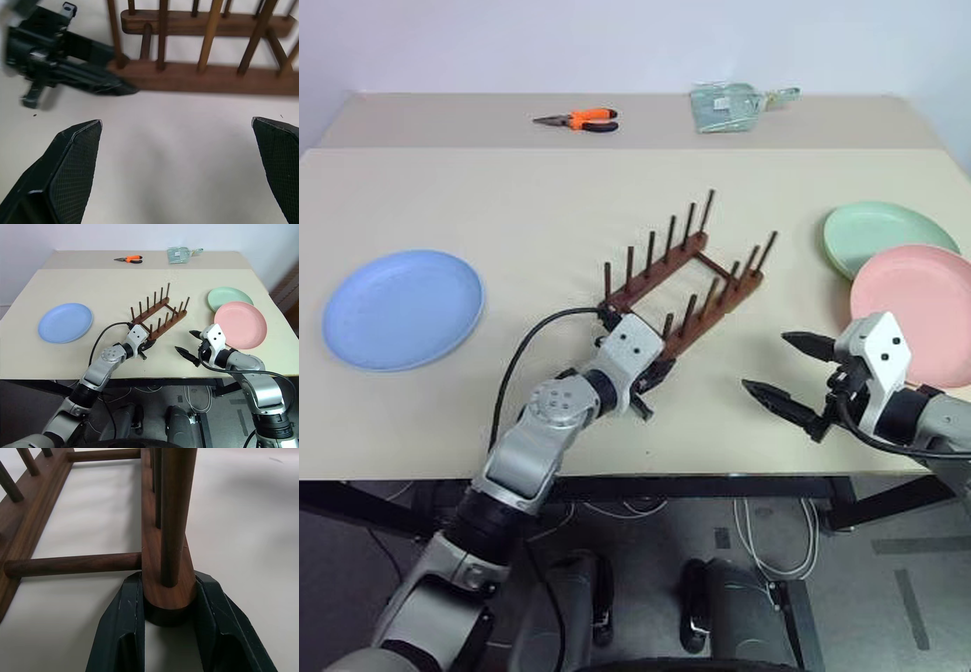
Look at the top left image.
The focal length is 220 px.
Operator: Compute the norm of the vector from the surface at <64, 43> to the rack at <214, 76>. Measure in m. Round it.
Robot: About 0.14 m, straight-line.
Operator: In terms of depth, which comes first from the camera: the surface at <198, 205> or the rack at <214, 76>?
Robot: The surface at <198, 205> is closer.
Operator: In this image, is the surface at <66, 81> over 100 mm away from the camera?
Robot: yes
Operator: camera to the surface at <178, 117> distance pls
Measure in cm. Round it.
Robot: The depth is 19 cm.
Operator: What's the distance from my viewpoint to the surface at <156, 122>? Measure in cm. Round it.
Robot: It's roughly 19 cm from the lens.
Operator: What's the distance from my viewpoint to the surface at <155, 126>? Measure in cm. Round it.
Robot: 19 cm, roughly.
